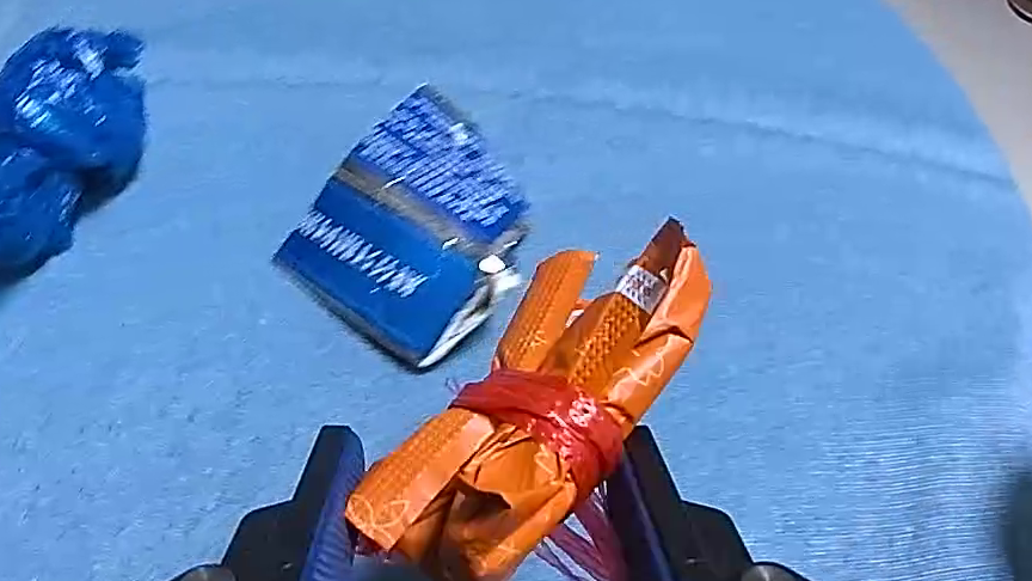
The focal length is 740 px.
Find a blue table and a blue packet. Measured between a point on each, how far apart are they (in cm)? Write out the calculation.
Blue table: pixel (597, 12), depth ≈ 36.7 cm
Blue packet: pixel (407, 228), depth ≈ 23.3 cm
Difference in the image plane ≈ 14.7 cm
Depth difference = 36.7 - 23.3 = 13.4 cm
Distance = sqrt(difference in the image plane^2 + depth difference^2) = sqrt(14.7^2 + 13.4^2) = 19.9 cm
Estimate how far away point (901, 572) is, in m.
0.18
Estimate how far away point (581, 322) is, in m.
0.12
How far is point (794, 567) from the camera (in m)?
0.18
